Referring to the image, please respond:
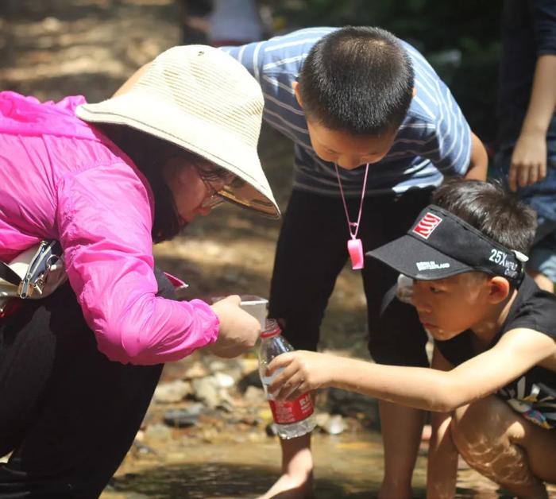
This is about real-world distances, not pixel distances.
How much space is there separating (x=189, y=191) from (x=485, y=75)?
4.86m

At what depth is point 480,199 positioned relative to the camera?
3242 mm

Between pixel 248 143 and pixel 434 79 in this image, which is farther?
pixel 434 79

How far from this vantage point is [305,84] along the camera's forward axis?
3.14m

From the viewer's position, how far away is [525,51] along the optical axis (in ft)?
13.5

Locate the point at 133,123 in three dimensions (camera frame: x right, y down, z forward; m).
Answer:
(-0.36, -0.31, 2.68)

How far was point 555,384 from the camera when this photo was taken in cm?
327

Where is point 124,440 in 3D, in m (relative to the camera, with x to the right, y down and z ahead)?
(-0.41, 0.51, 2.87)

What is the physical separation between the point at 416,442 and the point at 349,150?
1.05 metres

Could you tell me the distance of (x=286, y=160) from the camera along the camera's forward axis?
27.5ft

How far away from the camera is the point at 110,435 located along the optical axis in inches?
112

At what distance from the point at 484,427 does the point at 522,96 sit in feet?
4.76

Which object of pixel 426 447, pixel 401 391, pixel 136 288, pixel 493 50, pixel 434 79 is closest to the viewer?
pixel 136 288

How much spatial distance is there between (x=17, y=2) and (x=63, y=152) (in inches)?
599

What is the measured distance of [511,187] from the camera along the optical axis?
391 cm

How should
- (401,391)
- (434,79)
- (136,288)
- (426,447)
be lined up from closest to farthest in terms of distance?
(136,288)
(401,391)
(434,79)
(426,447)

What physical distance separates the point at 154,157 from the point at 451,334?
3.54 feet

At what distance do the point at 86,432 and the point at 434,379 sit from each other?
36.9 inches

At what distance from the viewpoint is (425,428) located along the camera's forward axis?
4.22m

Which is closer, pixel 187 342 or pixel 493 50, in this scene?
pixel 187 342

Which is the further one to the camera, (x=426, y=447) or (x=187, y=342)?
(x=426, y=447)

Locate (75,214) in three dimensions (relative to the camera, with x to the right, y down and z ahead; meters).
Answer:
(-0.47, -0.08, 2.49)

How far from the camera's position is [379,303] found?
11.7ft
